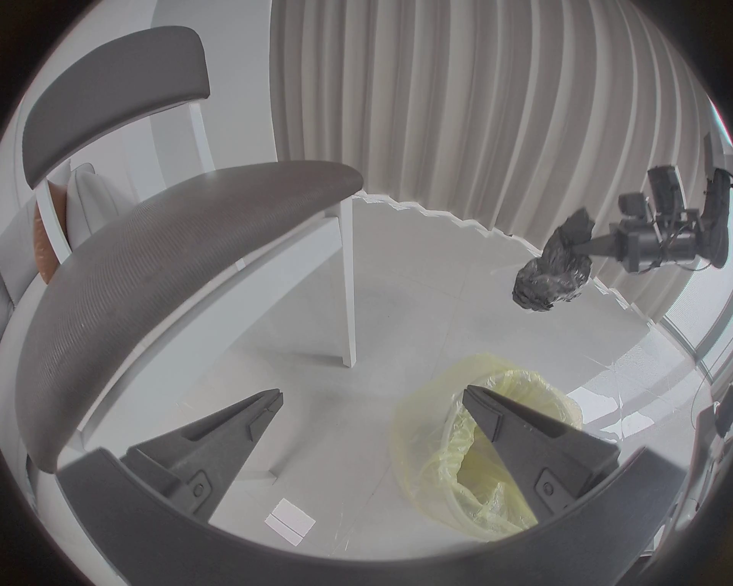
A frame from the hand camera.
How much distance separates the camera from the spot at pixel (x=297, y=257) in inches? The depth is 7.0 in.
How much distance separates the camera from the spot at pixel (x=309, y=136) in inches? The depth is 50.9 in.
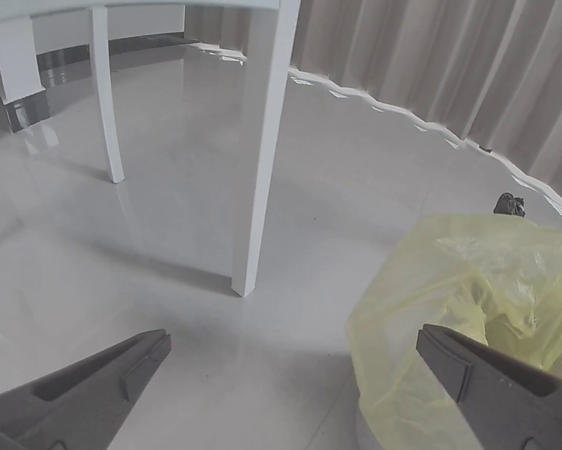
How much distance separates the camera from the spot at pixel (x=304, y=18) in inches? The depth is 45.8 in.
How much distance separates the camera from the spot at pixel (x=188, y=262) in inches? The depth is 16.8 in.
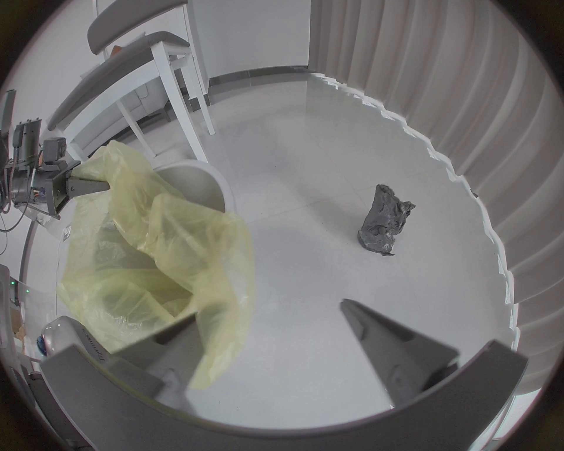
How much distance separates the camera from the spot at pixel (x=403, y=112) in inches? The depth is 27.6 in.
How much distance separates the camera from the spot at pixel (x=374, y=134) in inches? The depth is 25.1 in.
